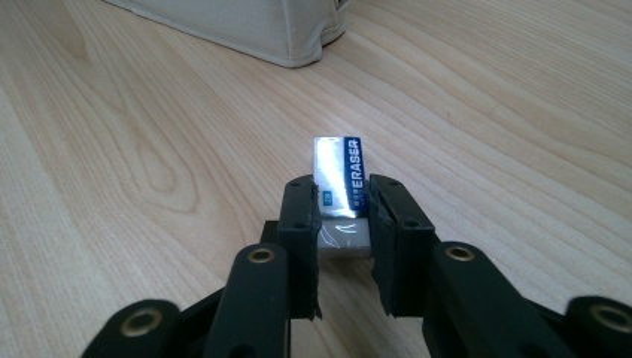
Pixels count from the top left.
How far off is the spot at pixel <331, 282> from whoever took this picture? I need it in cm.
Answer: Estimated at 10.5 cm.
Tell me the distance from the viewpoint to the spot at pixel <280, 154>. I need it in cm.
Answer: About 13.2 cm from the camera.
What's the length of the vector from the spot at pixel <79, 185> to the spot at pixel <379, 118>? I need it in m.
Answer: Around 0.125 m.
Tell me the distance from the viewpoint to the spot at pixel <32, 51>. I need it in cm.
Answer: The camera is 17.5 cm from the spot at pixel <32, 51>.
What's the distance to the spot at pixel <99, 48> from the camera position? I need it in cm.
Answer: Looks like 17.3 cm.
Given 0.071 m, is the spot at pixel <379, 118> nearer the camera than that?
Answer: no
